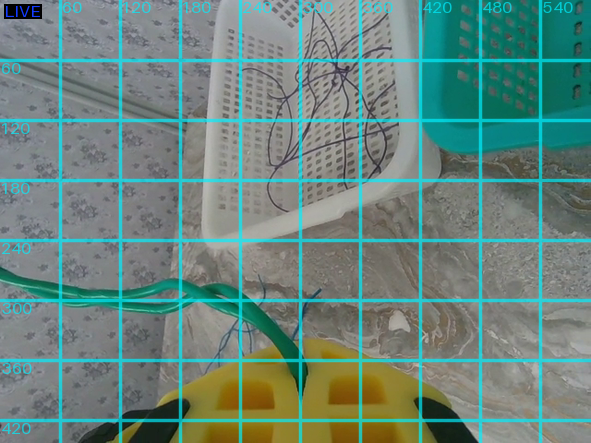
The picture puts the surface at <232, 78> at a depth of 44.8 centimeters.
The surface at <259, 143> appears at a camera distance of 44.2 centimeters.
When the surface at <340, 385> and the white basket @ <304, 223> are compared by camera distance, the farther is the white basket @ <304, 223>.
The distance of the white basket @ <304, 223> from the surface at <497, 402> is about 17.8 centimeters.
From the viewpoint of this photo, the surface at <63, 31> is 58.2 centimeters away.
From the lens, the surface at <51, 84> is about 67.4 centimeters away.
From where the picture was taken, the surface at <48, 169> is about 66.1 centimeters away.
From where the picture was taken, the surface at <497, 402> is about 24.0 centimeters away.
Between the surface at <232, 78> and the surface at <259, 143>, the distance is 8.9 centimeters.
